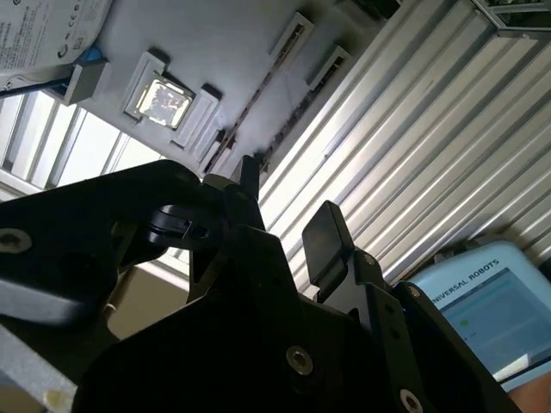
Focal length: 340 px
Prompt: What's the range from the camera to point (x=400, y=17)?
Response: Approximately 10.0in.

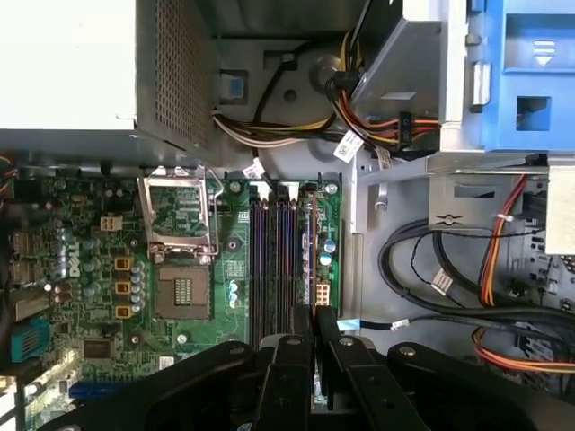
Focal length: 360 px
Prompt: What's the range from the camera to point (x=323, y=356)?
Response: Approximately 4.9in.

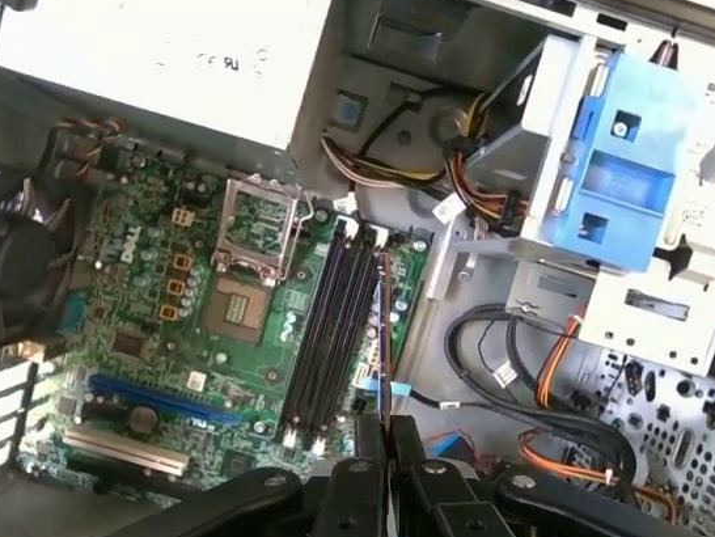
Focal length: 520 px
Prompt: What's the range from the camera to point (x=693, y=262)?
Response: Approximately 8.7in.

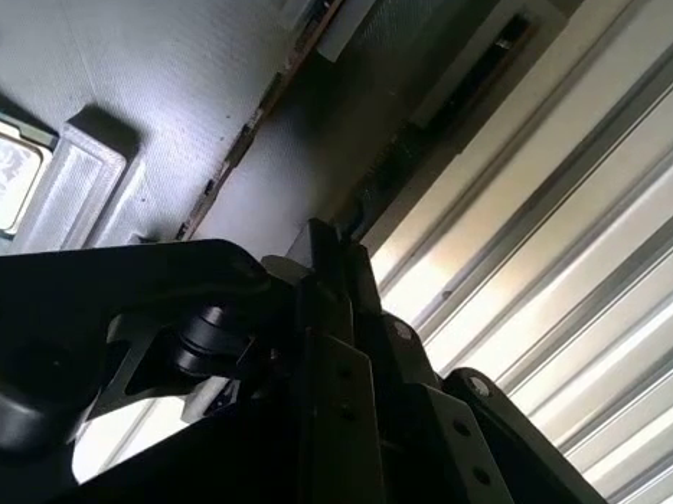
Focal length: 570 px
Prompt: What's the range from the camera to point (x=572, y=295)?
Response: Approximately 7.4in.

